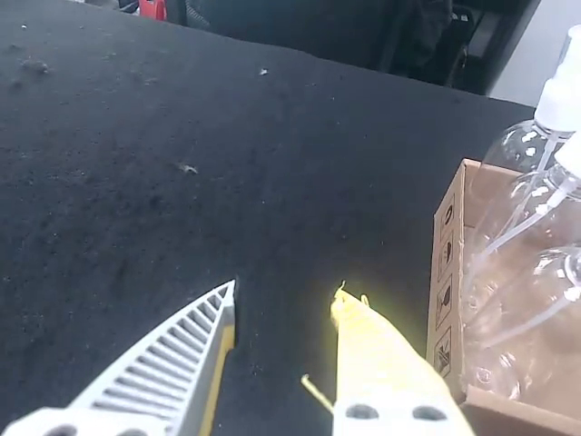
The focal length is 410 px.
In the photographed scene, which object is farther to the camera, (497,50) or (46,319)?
(497,50)

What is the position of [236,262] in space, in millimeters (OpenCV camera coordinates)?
(-27, 31, 261)

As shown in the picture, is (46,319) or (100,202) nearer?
(46,319)

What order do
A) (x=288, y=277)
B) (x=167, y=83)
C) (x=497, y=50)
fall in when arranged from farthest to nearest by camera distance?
1. (x=497, y=50)
2. (x=167, y=83)
3. (x=288, y=277)

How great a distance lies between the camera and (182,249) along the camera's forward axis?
0.264m

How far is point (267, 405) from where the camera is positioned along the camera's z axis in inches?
8.15

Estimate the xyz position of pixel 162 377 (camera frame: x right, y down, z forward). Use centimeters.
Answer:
(-2.5, 3.4, 8.7)

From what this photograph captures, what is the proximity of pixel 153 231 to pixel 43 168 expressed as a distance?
10.2 cm

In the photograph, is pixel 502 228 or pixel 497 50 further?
pixel 497 50

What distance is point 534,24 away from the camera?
1569 millimetres

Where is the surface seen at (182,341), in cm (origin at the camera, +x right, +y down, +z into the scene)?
(-2.3, 3.0, 9.8)

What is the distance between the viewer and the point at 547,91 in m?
0.187

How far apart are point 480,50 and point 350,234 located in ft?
5.815

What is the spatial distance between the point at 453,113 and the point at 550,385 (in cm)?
26.3

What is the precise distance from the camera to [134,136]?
1.087ft

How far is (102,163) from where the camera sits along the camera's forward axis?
308mm

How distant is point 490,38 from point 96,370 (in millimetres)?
1909

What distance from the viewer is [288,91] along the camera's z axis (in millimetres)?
398

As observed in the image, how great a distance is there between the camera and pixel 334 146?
0.348 metres

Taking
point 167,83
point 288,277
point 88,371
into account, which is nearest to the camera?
point 88,371

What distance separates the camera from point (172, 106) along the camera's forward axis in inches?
14.28

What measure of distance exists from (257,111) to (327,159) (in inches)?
3.27

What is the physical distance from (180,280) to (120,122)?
0.164 metres
